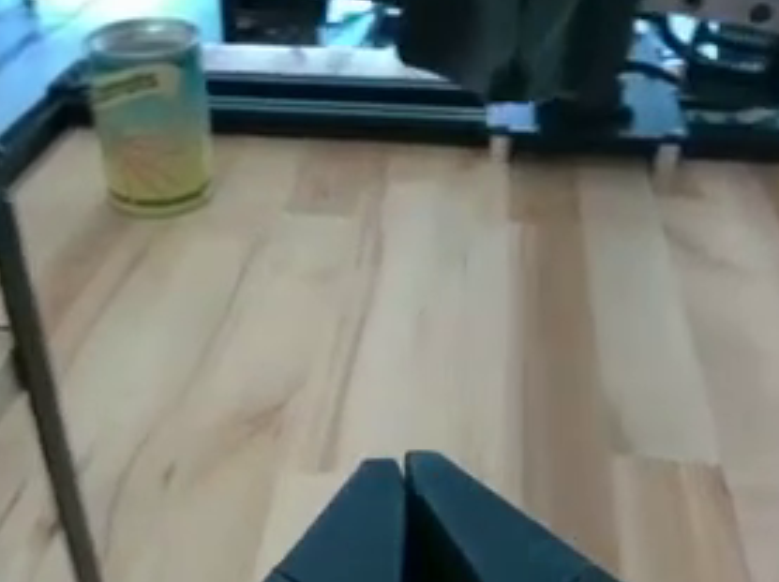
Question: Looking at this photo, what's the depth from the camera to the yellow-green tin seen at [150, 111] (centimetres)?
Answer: 51.5 cm

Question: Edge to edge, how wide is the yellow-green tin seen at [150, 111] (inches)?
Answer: 2.6 in

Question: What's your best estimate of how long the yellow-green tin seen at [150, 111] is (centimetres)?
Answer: 11.3 cm

